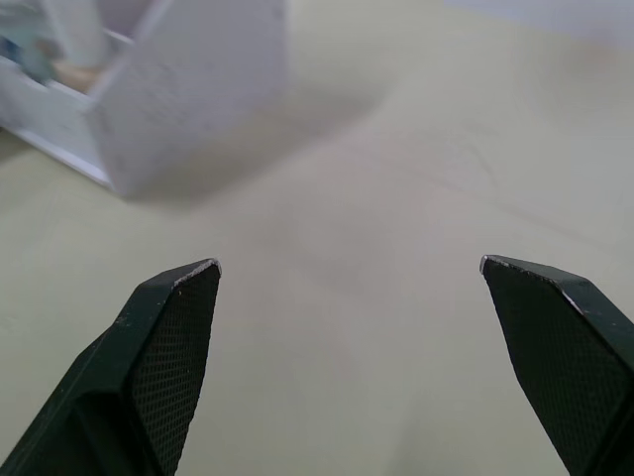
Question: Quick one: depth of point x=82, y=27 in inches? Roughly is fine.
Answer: About 8 inches.

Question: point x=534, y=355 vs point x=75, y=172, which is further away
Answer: Point x=75, y=172.

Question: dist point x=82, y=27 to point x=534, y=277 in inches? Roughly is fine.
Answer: About 9 inches.

